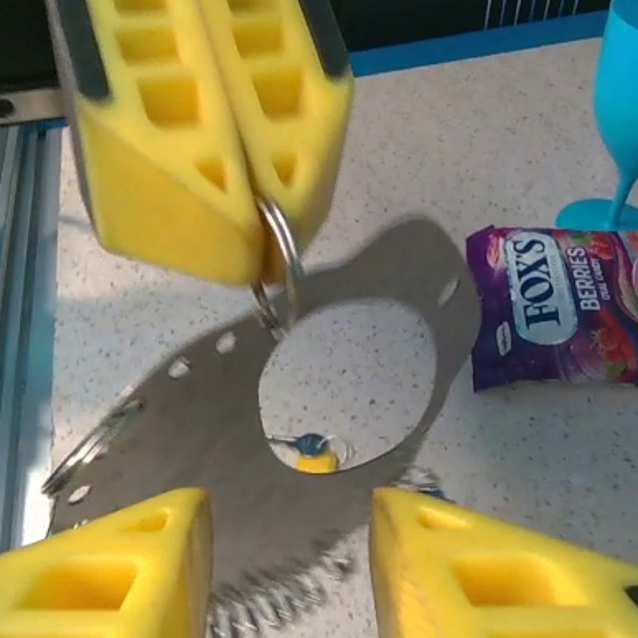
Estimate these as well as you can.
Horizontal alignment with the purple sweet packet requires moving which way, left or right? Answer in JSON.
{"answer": "right"}
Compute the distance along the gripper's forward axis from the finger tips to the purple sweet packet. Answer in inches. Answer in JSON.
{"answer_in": 10.8}
